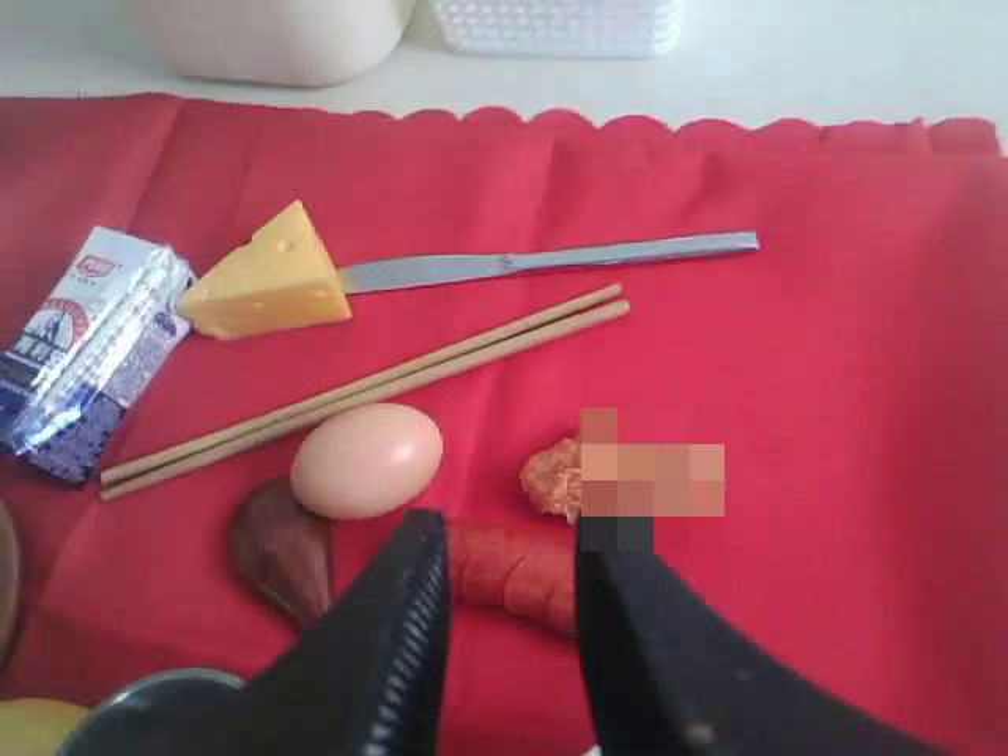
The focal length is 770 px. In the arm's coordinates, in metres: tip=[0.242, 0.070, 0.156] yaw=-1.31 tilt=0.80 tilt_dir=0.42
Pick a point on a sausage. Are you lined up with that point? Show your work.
Sausage: pixel (526, 570)
Where the gripper would land, going straight down: (572, 646)
Gap right in the image ≈ -0.013 m
Gap up in the image ≈ 0.023 m
Image right, in the arm's axes = (cos(yaw), sin(yaw)) = (cos(-1.31), sin(-1.31)) = (0.258, -0.966)
Image up, in the arm's axes = (-sin(yaw), cos(yaw)) = (0.966, 0.258)
Move = gap right · image right + gap up · image up = -0.013 · (0.258, -0.966) + 0.023 · (0.966, 0.258) = (0.019, 0.018) m
Target = tip + move = (0.242, 0.070) + (0.019, 0.018) = (0.261, 0.088) m
Length of the move = √(0.019² + 0.018²) = 0.026 m
Lined up (within 0.02 m)? 0.026 ≥ 0.02, so no
